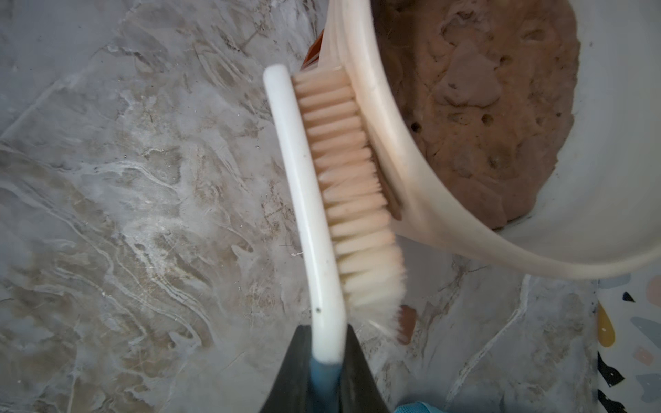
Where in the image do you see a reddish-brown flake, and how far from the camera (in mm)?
[407, 324], 263 mm

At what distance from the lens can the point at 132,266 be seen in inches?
8.45

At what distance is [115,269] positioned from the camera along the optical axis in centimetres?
21.2

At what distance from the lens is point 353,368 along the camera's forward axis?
69 millimetres

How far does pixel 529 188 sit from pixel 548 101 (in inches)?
2.36

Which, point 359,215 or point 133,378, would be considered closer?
point 359,215

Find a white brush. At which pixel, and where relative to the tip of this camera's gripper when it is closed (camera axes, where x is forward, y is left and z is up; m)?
(304,186), offset (-0.025, 0.007, 0.056)

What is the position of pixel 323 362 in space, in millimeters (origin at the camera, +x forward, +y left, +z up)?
(62, 1, -39)

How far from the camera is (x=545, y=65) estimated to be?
159 millimetres

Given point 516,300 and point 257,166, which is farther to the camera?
point 516,300

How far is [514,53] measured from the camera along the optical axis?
15.2 centimetres

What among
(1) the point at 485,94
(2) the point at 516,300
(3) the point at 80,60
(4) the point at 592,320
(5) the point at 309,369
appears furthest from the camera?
(4) the point at 592,320

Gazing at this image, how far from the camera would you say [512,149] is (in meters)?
0.156

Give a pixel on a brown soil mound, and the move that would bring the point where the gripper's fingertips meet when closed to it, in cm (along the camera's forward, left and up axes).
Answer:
(483, 107), offset (5.4, -10.1, 11.0)

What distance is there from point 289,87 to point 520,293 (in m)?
0.361

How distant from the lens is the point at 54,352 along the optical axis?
0.668ft

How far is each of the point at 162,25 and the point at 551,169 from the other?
0.348m

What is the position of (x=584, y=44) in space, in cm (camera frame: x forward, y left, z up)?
(16.4, -18.4, 10.6)

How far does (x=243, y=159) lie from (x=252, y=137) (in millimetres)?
23

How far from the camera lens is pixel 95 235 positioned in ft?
0.688
